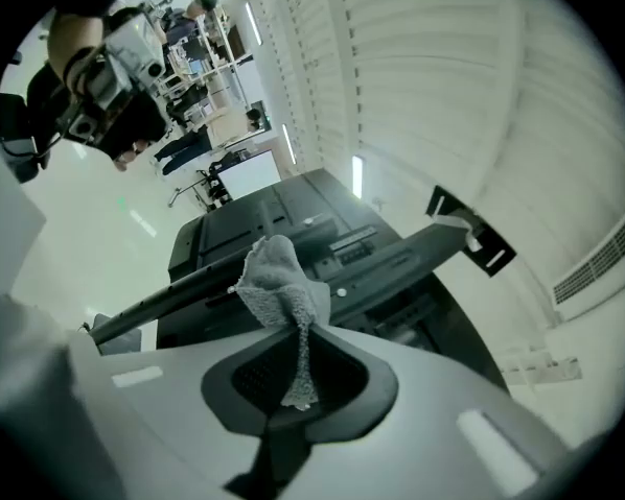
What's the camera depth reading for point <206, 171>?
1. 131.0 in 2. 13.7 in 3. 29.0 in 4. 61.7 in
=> 1. 131.0 in
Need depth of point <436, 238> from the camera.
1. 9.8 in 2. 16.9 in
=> 1. 9.8 in
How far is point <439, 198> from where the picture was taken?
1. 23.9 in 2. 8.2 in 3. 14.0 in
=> 3. 14.0 in
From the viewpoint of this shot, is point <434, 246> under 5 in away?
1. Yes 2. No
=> 2. No
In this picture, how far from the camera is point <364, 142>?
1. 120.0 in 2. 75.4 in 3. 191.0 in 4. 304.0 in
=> 2. 75.4 in
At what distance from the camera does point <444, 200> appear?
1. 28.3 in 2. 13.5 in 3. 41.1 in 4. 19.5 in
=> 2. 13.5 in
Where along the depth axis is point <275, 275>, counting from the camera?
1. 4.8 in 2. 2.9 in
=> 1. 4.8 in
